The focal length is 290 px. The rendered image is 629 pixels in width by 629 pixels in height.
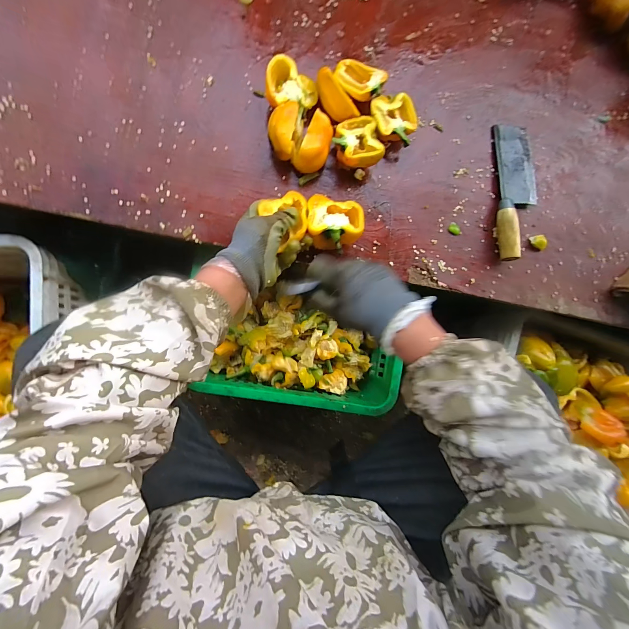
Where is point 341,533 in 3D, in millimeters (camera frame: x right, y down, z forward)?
(26, 210, 282)

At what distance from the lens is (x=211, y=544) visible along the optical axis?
0.24 m

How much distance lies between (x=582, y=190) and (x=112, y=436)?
28.66 inches

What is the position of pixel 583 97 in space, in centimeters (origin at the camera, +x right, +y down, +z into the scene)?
(45.8, -37.0, 50.1)

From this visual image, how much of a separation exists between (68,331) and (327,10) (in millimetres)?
572

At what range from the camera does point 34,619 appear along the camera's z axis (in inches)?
5.37

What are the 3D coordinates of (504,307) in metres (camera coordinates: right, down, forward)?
(0.374, -0.013, 0.579)

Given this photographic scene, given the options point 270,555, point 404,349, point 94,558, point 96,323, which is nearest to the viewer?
point 94,558

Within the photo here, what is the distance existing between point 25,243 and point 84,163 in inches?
6.21

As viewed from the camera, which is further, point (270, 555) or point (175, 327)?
point (175, 327)

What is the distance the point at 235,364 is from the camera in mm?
563

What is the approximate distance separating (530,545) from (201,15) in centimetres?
73.1

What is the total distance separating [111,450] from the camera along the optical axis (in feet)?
0.71

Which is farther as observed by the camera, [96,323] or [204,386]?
[204,386]

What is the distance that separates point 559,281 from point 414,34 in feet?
1.51

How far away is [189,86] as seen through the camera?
428 mm

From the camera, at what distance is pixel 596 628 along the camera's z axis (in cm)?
16.3

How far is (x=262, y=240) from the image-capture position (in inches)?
12.71

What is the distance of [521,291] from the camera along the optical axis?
473 mm

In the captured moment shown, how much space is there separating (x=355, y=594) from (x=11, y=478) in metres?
0.23

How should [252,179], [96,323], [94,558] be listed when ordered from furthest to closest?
[252,179]
[96,323]
[94,558]

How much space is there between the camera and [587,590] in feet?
0.61

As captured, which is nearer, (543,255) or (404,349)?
(404,349)
